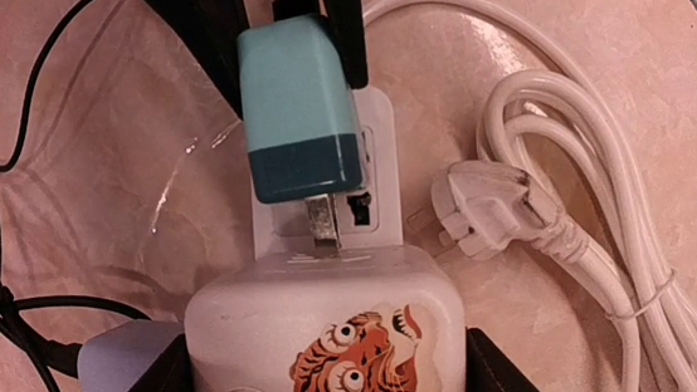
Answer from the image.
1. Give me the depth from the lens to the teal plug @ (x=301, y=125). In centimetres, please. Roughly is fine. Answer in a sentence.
The camera is separated from the teal plug @ (x=301, y=125) by 10 cm.
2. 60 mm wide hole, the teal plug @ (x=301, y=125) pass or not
yes
